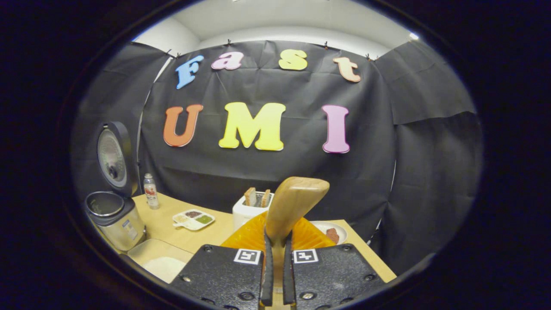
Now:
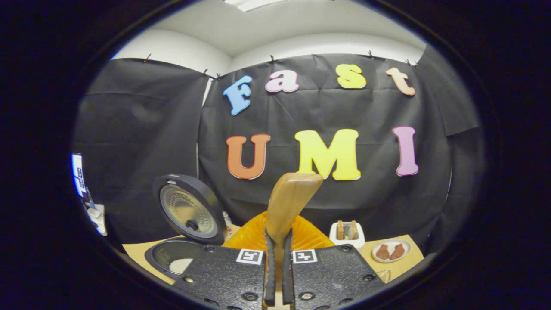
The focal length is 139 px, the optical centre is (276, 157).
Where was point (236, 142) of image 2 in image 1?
[173, 112]
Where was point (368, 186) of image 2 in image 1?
[290, 159]
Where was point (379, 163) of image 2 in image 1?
[304, 136]
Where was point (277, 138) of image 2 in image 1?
[209, 108]
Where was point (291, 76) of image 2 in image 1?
[237, 57]
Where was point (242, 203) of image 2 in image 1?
[173, 171]
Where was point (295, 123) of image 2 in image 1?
[228, 96]
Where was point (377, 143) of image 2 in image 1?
[304, 118]
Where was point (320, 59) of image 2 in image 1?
[271, 44]
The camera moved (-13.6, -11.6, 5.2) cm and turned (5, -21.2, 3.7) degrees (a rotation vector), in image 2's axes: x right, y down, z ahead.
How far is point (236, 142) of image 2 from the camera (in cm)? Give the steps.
Same point in image 1: (173, 112)
Lens distortion: too large to triangulate
Depth by eye: about 84.6 cm
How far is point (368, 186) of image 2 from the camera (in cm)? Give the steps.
Same point in image 1: (290, 159)
Lens distortion: too large to triangulate
Depth by eye: about 56.9 cm
